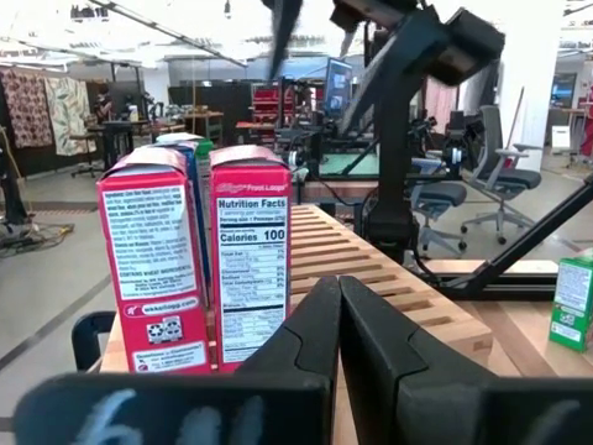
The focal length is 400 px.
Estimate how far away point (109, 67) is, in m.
4.996
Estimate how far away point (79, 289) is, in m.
2.729
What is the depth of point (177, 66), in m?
5.053
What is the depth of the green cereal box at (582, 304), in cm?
52.2
